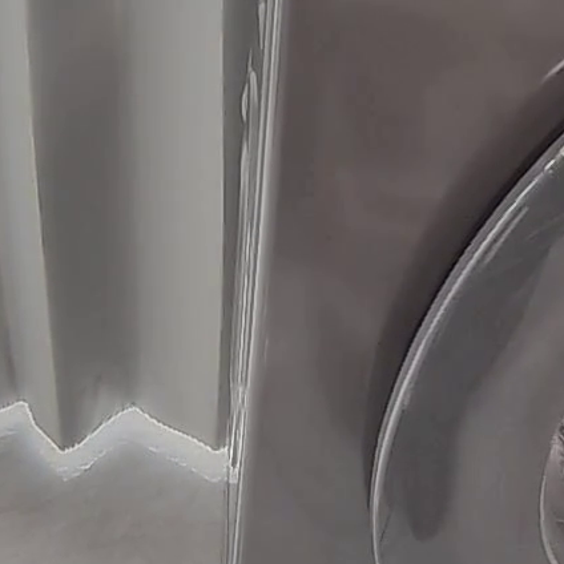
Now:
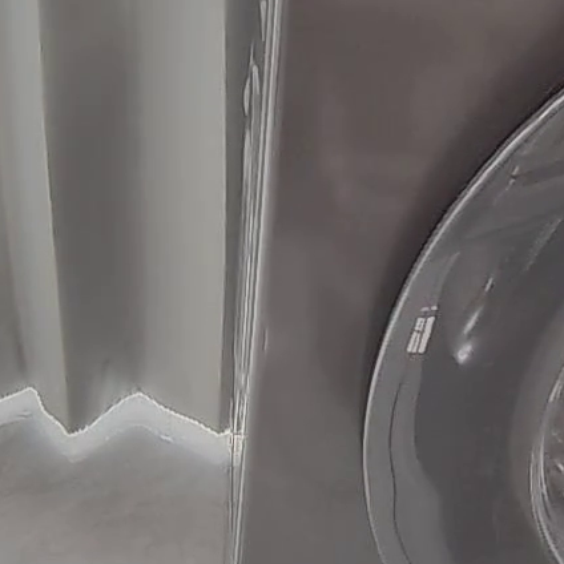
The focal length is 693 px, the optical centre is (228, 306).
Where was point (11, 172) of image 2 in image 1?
[0, 181]
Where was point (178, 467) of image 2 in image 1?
[173, 485]
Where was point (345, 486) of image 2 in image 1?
[347, 526]
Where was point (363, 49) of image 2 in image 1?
[372, 55]
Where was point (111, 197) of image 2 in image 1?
[103, 207]
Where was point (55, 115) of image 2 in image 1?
[45, 122]
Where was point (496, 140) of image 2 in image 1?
[518, 155]
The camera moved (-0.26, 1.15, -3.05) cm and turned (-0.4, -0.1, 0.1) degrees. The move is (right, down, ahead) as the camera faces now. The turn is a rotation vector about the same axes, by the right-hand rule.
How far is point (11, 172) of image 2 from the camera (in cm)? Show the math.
In image 1: (0, 181)
Lens distortion: too large to triangulate
Estimated depth ≈ 86.5 cm
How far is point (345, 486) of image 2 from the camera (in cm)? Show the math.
In image 1: (347, 526)
Lens distortion: too large to triangulate
Estimated depth ≈ 39.1 cm
